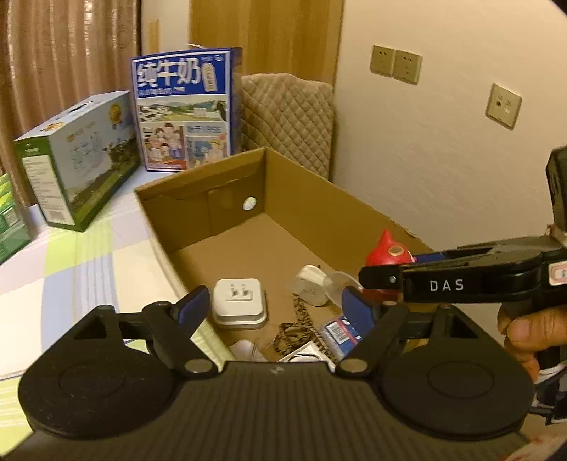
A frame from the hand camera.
> Quick check: how far is the white plug adapter located at (x=239, y=301) from the blue milk carton located at (x=184, y=110)?
403 millimetres
> Camera distance of the white round gadget located at (x=312, y=284)?
316 millimetres
> Tell me the distance between the camera and the open cardboard box located at (x=319, y=199).
353 millimetres
> Can you tell how far the toy located at (x=388, y=250) is from the camera?
201 millimetres
> Under 300 millimetres from the camera, the green-and-white milk box located at (x=78, y=160)?
no
> Identify the one closer to the camera: the checked tablecloth located at (x=71, y=277) or point (x=393, y=92).
the checked tablecloth located at (x=71, y=277)
